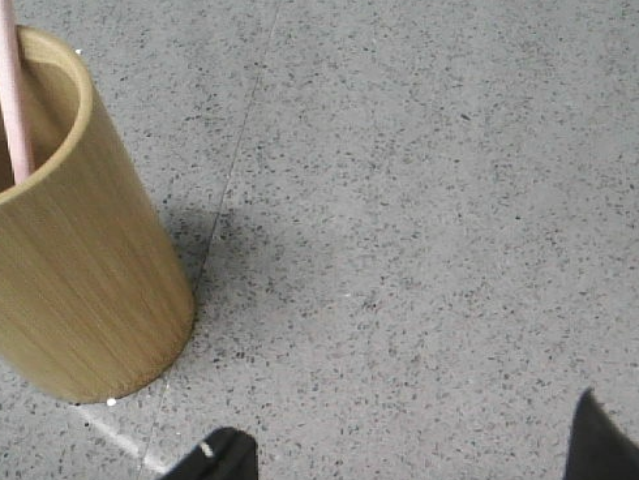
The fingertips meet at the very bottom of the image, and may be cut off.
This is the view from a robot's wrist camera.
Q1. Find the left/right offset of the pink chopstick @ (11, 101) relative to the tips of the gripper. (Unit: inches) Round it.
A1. left 5 inches

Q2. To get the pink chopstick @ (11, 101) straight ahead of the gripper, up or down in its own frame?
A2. up

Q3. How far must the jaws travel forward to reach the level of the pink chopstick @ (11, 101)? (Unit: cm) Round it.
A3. 12 centimetres

